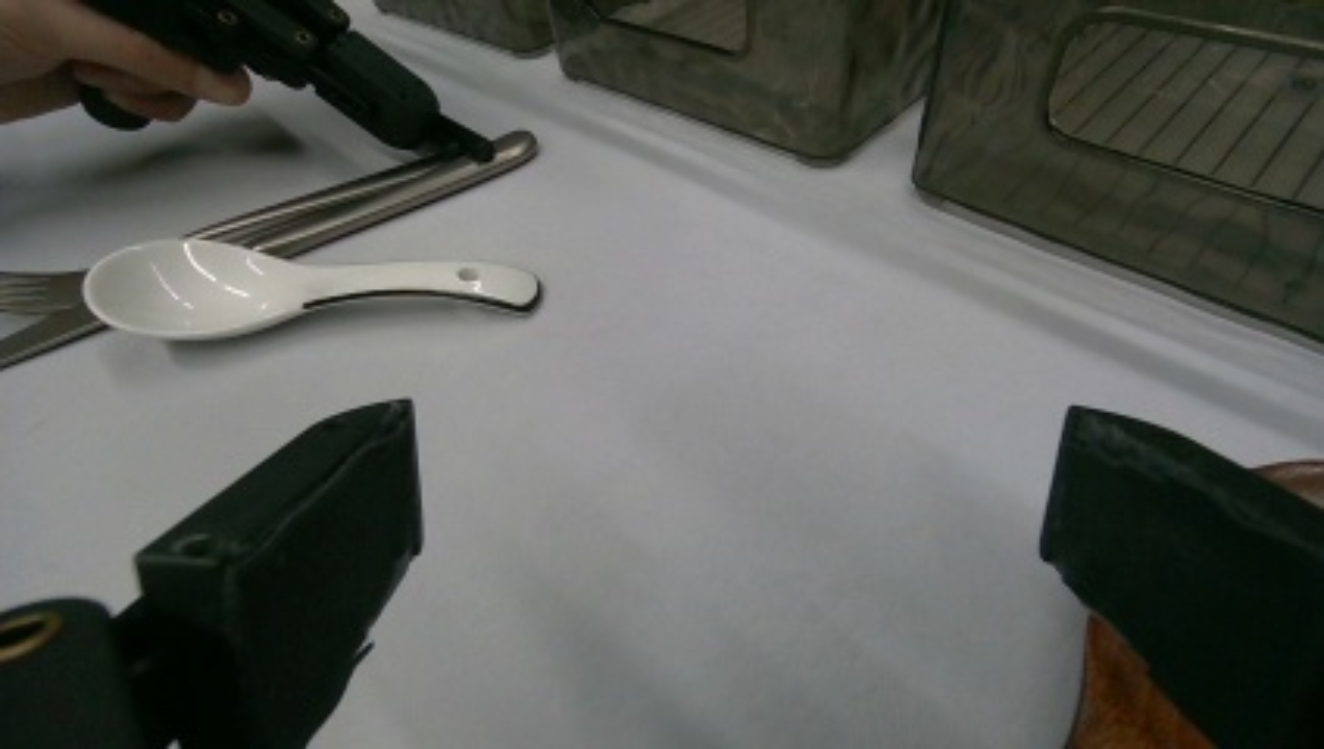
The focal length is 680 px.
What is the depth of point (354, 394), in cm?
18.7
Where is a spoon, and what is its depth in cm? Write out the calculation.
Position in the image: (176, 288)
Edges: (85, 290), (538, 290)
Span in the image = 538 - 85 = 453 px
Actual span: about 13.2 cm
Distance = focal length * actual span / span in the image = 680 * 13.2 / 453 = 19.8 cm
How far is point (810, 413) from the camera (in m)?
0.164
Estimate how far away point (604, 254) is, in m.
0.215
